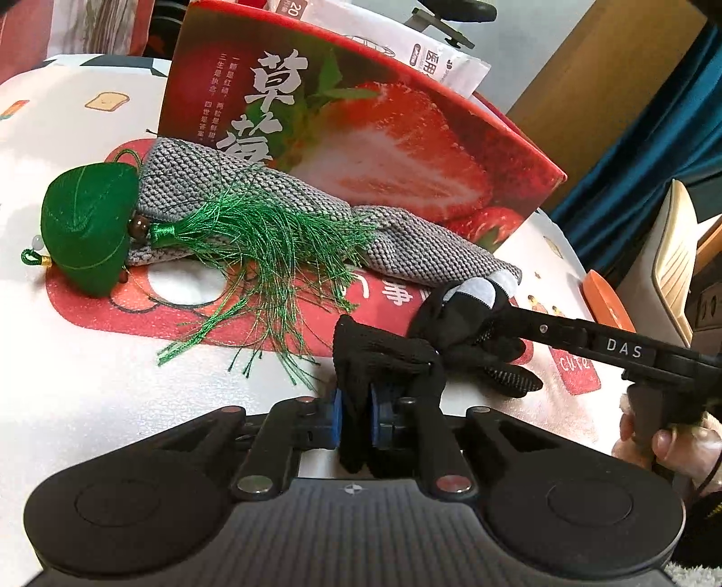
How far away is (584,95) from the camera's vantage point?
557mm

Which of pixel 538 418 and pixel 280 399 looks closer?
pixel 280 399

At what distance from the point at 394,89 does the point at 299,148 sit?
6.8 cm

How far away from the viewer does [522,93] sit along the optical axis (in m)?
0.63

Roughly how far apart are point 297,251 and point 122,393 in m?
0.12

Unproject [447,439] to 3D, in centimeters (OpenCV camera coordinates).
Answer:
(2.3, 3.4, 7.9)

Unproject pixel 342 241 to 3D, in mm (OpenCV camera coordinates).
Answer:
(-8, -40, 211)

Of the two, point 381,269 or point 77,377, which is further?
point 381,269

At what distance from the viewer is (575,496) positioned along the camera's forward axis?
0.05 m

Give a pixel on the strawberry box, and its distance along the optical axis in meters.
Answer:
(361, 136), 0.190 meters

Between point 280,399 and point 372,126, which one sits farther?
point 372,126

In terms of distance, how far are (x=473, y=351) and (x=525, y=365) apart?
0.11m

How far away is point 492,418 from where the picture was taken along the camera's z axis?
8.9 cm

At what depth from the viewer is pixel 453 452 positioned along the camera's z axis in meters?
0.07

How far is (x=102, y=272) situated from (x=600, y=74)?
97.0 cm

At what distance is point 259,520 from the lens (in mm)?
49

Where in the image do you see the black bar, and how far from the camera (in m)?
(625, 350), 0.141 m

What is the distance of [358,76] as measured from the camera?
15.7 centimetres

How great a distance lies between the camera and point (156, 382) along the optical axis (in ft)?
0.43
